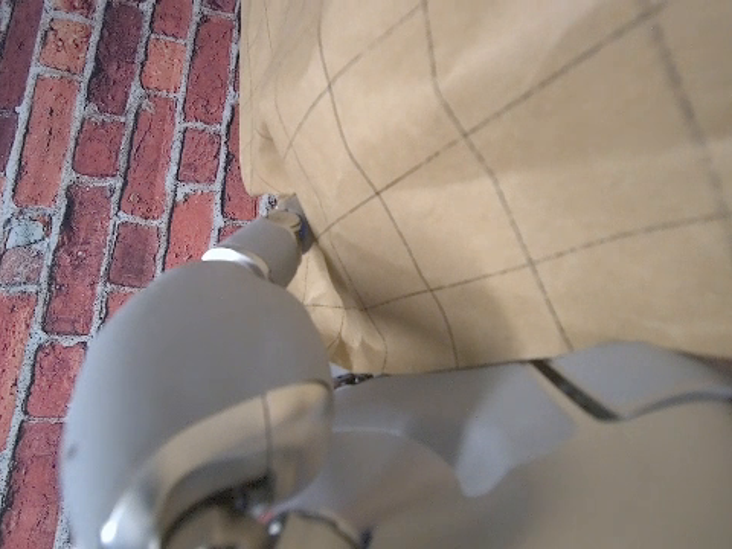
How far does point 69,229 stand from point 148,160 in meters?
0.134

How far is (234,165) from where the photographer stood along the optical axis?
506 mm

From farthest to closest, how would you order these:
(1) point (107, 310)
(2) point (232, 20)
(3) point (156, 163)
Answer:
(2) point (232, 20), (3) point (156, 163), (1) point (107, 310)

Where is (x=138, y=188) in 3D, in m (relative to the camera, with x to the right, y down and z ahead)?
(-0.325, -0.112, 0.470)

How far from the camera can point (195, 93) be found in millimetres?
519

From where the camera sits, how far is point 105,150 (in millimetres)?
473

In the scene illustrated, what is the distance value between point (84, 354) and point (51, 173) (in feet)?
0.784

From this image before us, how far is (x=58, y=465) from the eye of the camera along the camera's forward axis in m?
0.382

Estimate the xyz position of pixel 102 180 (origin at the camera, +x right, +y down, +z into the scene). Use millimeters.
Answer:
(-372, -121, 464)

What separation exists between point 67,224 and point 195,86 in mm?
262

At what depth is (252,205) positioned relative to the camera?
1.634 feet

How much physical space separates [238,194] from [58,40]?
1.133ft

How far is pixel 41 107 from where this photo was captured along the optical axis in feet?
1.538

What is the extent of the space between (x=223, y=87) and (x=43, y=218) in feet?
0.999

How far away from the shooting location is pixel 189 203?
18.90 inches

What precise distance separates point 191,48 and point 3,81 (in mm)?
266

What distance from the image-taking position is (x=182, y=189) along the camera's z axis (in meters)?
0.482

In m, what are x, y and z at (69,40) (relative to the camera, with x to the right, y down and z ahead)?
(-0.448, -0.324, 0.498)

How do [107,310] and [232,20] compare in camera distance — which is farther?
[232,20]

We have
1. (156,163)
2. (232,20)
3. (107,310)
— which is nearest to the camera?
(107,310)

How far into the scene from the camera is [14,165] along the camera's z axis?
0.447 m

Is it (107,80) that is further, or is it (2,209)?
(107,80)

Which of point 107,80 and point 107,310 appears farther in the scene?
point 107,80
